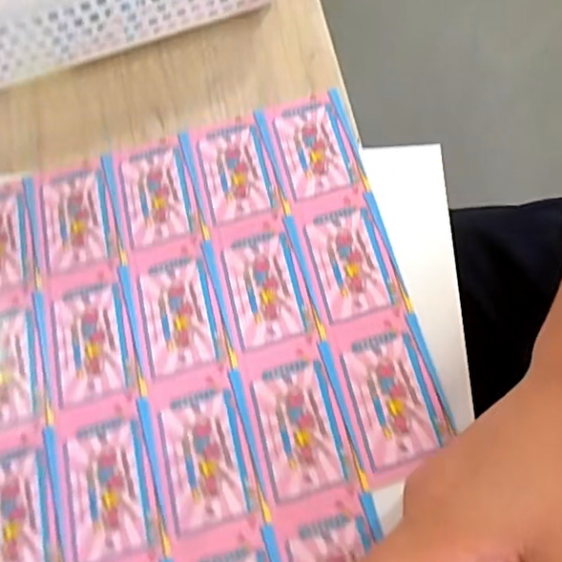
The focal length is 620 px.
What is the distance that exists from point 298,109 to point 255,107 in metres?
0.031

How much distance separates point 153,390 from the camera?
1.271 ft

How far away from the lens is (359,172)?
405mm

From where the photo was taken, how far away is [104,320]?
1.334ft

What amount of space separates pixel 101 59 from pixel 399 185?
9.48 inches

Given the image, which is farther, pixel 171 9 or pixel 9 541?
pixel 171 9

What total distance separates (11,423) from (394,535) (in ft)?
0.814

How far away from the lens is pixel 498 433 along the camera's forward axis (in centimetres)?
26.2

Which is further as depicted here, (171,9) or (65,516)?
(171,9)

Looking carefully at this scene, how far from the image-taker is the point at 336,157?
41.1 cm

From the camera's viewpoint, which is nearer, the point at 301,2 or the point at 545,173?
the point at 301,2

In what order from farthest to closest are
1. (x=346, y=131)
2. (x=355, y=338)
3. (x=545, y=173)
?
1. (x=545, y=173)
2. (x=346, y=131)
3. (x=355, y=338)

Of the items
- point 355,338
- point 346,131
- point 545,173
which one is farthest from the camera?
point 545,173

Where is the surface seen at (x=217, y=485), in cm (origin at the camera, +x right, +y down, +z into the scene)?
(-3.2, 10.8, 36.6)

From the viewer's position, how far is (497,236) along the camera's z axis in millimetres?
503

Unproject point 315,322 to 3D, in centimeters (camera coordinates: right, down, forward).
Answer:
(2.3, 2.1, 38.1)

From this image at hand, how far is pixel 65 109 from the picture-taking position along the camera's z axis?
0.456m

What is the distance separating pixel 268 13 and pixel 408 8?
3.295 feet

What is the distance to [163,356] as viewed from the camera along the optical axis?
392 millimetres

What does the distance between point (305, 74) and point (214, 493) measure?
0.908 feet

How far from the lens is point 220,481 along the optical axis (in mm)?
366

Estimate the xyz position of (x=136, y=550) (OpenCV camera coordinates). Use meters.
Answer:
(-0.073, 0.138, 0.365)

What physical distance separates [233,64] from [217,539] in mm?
307
